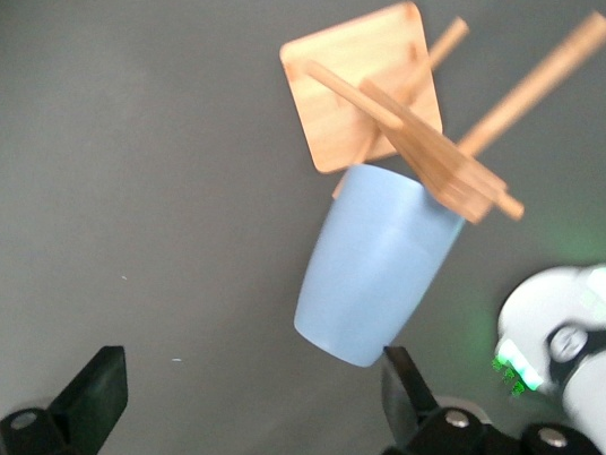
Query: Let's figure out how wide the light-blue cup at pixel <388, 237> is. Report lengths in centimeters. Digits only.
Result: 6.9
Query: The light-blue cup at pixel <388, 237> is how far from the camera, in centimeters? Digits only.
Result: 24.1
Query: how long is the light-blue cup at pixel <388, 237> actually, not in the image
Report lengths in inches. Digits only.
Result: 4.4
